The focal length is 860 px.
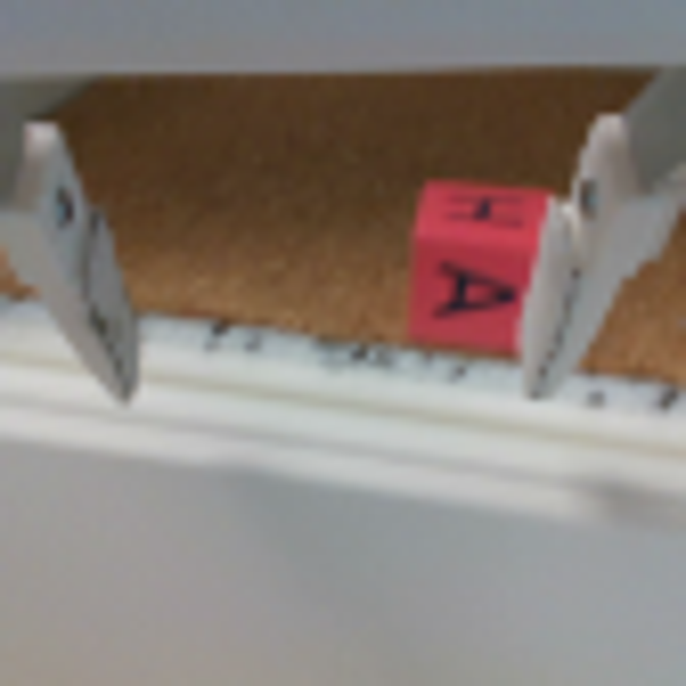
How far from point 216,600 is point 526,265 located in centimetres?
12.0

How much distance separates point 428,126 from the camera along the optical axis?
0.385 metres

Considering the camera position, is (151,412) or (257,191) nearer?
(151,412)

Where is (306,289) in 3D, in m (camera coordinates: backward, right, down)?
(-0.260, -0.014, -0.017)

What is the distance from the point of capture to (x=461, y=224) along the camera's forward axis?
22.2 centimetres

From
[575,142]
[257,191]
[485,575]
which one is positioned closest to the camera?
[485,575]

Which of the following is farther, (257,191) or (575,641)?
(257,191)

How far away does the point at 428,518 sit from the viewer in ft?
0.712

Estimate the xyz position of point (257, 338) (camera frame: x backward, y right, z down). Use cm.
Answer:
(-24.7, -2.7, -0.2)

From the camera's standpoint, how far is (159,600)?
233 millimetres

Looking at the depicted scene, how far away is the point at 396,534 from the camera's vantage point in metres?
0.218

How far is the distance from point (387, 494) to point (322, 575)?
0.092ft

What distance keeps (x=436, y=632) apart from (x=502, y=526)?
35 millimetres

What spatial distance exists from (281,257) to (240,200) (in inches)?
1.75

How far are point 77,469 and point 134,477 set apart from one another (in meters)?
0.015

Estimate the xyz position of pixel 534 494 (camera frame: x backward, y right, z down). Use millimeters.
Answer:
(-218, 46, 38)

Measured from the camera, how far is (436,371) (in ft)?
0.795

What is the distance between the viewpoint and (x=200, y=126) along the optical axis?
366mm

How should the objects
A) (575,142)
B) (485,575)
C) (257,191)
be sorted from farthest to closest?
(575,142)
(257,191)
(485,575)

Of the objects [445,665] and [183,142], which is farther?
[183,142]

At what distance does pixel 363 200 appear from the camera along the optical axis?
316 mm

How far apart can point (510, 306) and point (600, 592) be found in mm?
75

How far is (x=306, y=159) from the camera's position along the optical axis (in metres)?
0.344
